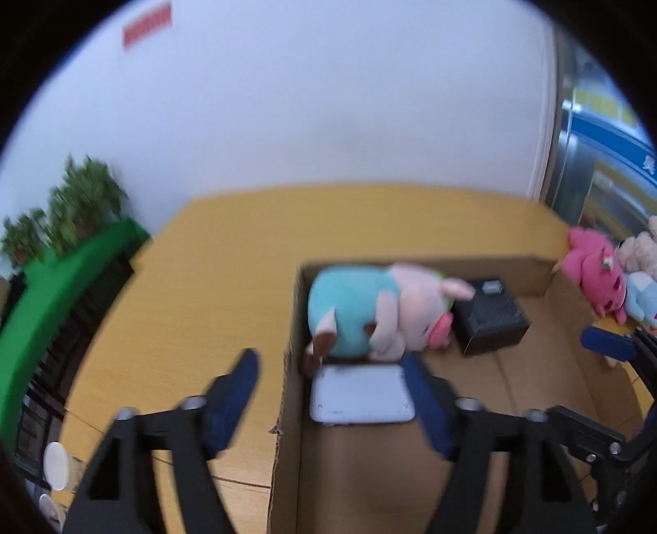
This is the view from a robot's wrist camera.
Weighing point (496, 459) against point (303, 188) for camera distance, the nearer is point (496, 459).
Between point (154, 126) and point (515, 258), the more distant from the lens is point (154, 126).
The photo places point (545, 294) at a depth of 0.34 m.
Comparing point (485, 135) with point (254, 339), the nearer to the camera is point (254, 339).
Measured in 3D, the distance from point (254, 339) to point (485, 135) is 0.90 m.
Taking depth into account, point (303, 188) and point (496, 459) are 0.78 m apart.
